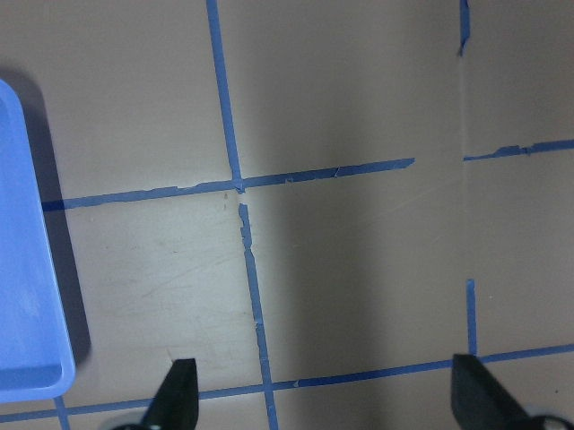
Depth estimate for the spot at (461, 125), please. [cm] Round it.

43 centimetres

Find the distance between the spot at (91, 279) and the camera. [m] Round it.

0.45 metres

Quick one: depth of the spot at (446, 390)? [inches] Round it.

19 inches

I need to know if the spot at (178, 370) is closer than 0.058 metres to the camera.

no

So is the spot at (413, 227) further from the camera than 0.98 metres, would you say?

no

